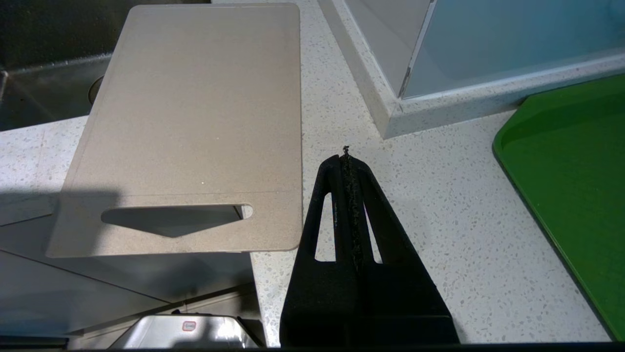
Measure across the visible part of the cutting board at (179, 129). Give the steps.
Real span ≈ 25.5 cm
Edges: (84, 131), (300, 128)
Span in the image = √((300 - 84)² + (131 - 128)²) = 216 px
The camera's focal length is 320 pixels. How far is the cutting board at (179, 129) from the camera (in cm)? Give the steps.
Distance from the camera = focal length × real span / span in the image = 320 × 25.5 / 216 = 37.8 cm
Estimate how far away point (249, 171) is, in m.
0.34
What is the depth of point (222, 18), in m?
0.46
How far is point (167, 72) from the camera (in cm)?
41.1
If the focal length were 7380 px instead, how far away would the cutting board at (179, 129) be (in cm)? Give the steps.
Distance from the camera = focal length × real span / span in the image = 7380 × 25.5 / 216 = 871.2 cm
